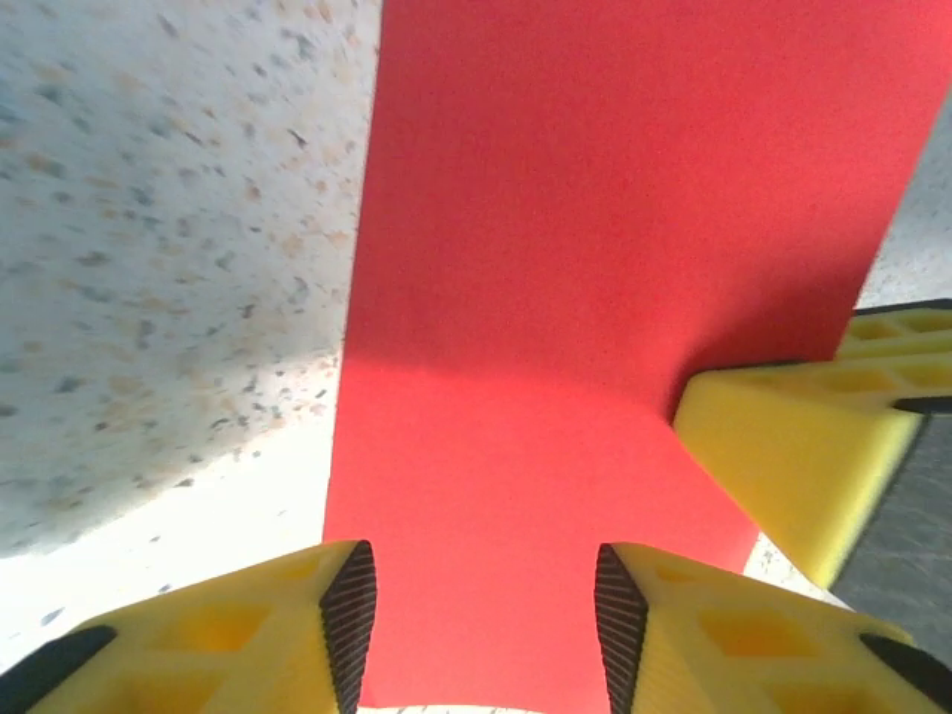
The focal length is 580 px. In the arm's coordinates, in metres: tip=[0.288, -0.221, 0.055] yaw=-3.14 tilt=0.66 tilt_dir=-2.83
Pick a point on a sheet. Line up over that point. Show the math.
Sheet: pixel (595, 223)
Spot straight below the gripper: (366, 466)
Error right in the picture ≈ 0.037 m
Error up in the picture ≈ 0.052 m
Picture right, in the arm's axes = (cos(yaw), sin(yaw)) = (cos(-3.14), sin(-3.14)) = (-1.000, -0.002)
Picture up, in the arm's axes = (-sin(yaw), cos(yaw)) = (0.002, -1.000)
Move = error right · picture right + error up · picture up = 0.037 · (-1.000, -0.002) + 0.052 · (0.002, -1.000) = (-0.037, -0.052) m
New position = tip + move = (0.288, -0.221) + (-0.037, -0.052) = (0.251, -0.273) m
Length of the move = √((-0.037)² + (-0.052)²) = 0.064 m
Lined up already (within 0.02 m)? 0.064 ≥ 0.02, so no
